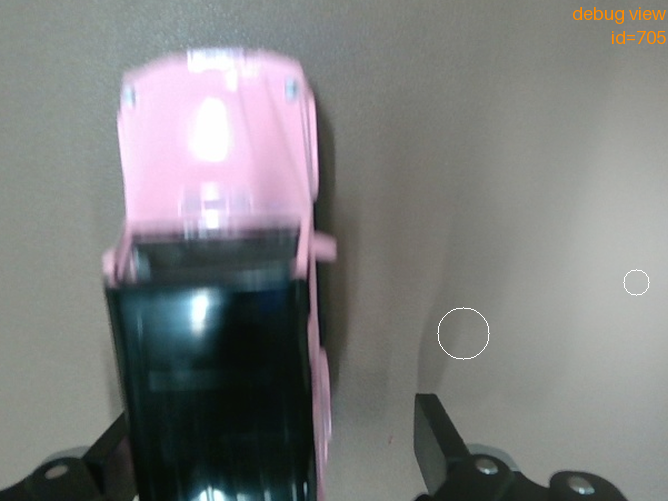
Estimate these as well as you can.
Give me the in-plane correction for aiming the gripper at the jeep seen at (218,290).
0.011 m left, 0.056 m up
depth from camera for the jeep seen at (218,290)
0.097 m
